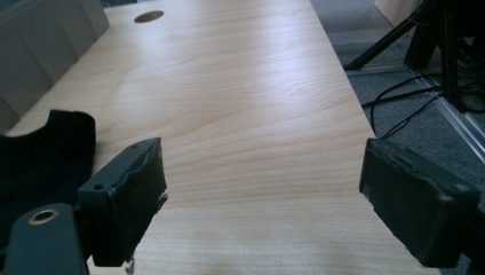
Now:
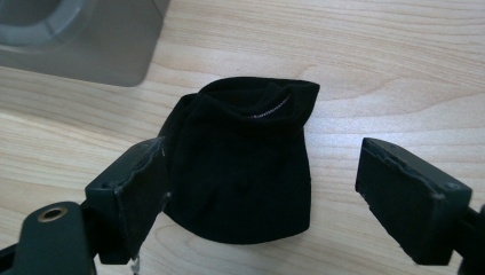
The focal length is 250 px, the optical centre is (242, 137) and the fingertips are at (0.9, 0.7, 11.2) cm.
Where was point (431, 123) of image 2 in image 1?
[202, 136]
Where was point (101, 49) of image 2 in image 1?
out of view
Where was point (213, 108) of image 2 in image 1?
out of view
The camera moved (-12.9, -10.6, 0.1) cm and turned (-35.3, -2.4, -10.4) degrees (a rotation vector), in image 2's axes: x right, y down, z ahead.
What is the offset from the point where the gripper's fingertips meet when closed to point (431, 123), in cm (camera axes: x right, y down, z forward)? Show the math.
In image 1: (202, 136)
Lens distortion: small
Corrected for the turn = (202, 136) rotated by (35.3, 2.4, 10.4) degrees = (222, -49)
Parallax in x = 222 − 431 = -209 px
Pixels from centre = 222 − 242 = -20 px
Depth = (focal length × move right − pixels from centre × move ahead) ÷ parallax = (250 × (-12.9) − (-20) × 0.1) ÷ (-209) = (-3225 − (-2)) ÷ (-209) = -3223 ÷ (-209) = 15.4 cm
Right of the camera ≈ 11.8 cm
Down from the camera ≈ -0.9 cm
From the fingertips = (right, down, depth) − fingertips = (11.8, -0.9, 15.4) − (0.9, 0.7, 11.2) = (10.9, -1.6, 4.2) cm
Is that point where the fingertips would close? no
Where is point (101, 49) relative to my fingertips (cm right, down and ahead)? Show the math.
In image 1: out of view, so can't triangulate
Estimated depth ≈ 12.8 cm
Right of the camera = (x − centre x) × depth ÷ focal length = (101 − 242) × 12.8 ÷ 250 = -7.2 cm
Down from the camera = (y − centre y) × depth ÷ focal length = (49 − 137) × 12.8 ÷ 250 = -4.5 cm
From the fingertips = (right, down, depth) − fingertips = (-7.2, -4.5, 12.8) − (0.9, 0.7, 11.2) = (-8.1, -5.2, 1.6) cm
Is that point where the fingertips would close? no
